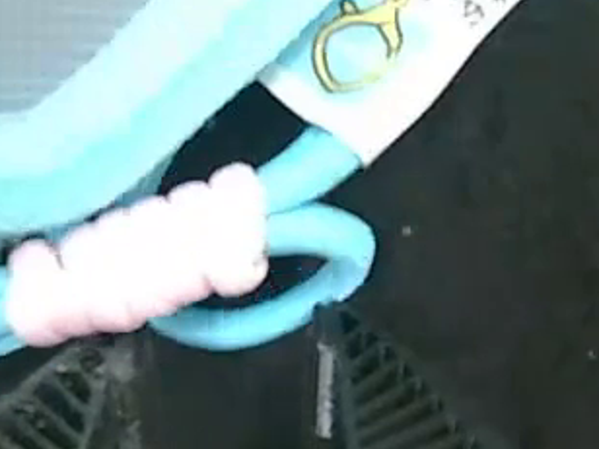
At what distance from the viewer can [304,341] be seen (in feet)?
0.461

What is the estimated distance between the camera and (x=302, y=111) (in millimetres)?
129

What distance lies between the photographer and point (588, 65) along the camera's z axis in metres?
0.139

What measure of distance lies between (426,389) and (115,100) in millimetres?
56

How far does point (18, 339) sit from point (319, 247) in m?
0.046

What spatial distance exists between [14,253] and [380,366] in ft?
0.181

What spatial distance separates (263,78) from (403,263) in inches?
1.45

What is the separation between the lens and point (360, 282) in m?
0.139

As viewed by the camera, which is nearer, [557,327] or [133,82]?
[133,82]

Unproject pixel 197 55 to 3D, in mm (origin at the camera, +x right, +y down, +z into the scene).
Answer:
(-14, -23, 119)

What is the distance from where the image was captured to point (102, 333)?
0.402ft

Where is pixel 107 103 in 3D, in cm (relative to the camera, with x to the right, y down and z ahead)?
(-2.6, -1.6, 11.8)

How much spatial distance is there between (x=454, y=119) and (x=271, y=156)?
0.029 metres

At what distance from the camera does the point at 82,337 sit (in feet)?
0.403

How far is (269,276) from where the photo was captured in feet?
0.457

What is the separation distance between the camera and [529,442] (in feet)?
0.494

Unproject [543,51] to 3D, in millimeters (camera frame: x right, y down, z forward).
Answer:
(37, -26, 137)

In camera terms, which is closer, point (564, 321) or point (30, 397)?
point (30, 397)

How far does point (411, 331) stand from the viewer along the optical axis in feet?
0.469

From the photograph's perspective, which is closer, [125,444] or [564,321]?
[125,444]

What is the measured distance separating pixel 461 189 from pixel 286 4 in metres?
0.041
